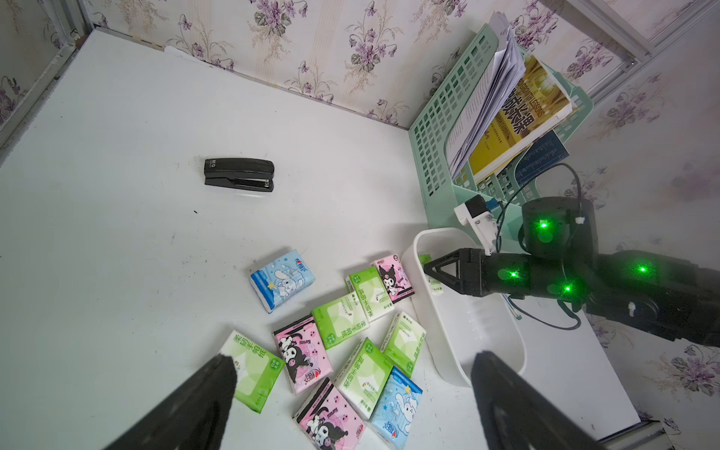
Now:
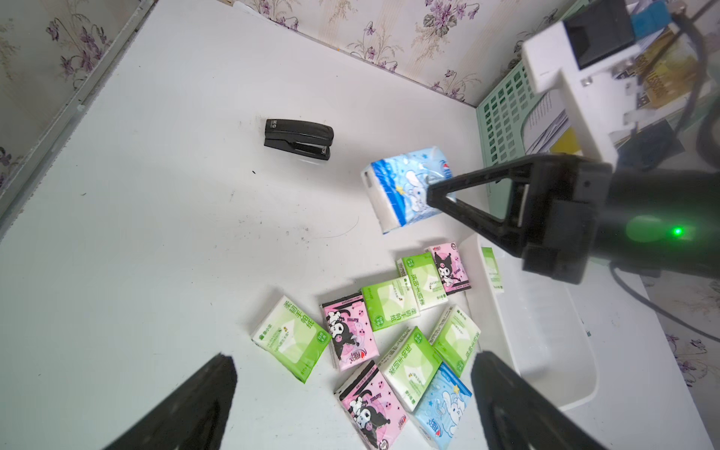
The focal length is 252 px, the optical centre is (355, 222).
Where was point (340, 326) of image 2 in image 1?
[292, 350]
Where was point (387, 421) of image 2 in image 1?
[345, 433]
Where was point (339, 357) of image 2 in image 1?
[293, 380]
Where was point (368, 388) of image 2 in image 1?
[324, 405]
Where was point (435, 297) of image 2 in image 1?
[382, 307]
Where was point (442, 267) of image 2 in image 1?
[387, 278]
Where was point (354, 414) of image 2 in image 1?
[313, 433]
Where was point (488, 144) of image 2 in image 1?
[420, 161]
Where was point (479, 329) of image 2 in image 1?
[424, 329]
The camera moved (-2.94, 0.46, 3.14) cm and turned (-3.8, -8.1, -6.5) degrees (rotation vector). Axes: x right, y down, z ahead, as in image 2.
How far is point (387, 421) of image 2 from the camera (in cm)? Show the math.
Same point in image 1: (345, 433)
Lens distortion: small, but non-square pixels can throw off triangulation
Depth ≈ 27.6 cm
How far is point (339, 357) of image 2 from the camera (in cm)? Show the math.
Same point in image 1: (293, 380)
Lens distortion: small, but non-square pixels can throw off triangulation
Depth ≈ 28.8 cm
